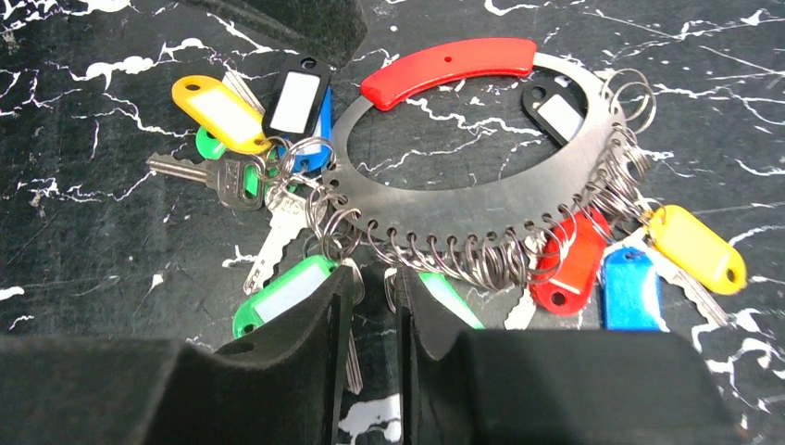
To be in line with the red segment at (500, 56), the fingertips should slide 57 mm right.
The key at (284, 203) lies roughly 50 mm from the fingertips.
Along the gripper's pointing direction, the red segment at (500, 56) lies ahead of the fingertips by 90 mm.
From the end effector fingertips to the green tag at (295, 285) it is 32 mm.
